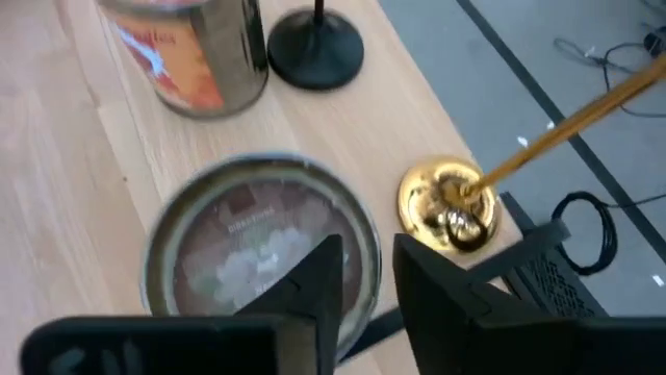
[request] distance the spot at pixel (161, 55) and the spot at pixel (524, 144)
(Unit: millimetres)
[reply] 1563 millimetres
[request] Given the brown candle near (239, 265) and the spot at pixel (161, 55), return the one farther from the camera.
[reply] The brown candle near (239, 265)
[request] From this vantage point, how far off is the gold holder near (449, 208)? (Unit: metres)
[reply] 0.198 metres
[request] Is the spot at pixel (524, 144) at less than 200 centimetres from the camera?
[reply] Yes
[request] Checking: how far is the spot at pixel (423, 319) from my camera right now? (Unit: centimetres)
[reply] 7.9 centimetres
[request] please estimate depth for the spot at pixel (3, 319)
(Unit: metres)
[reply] 0.290 metres
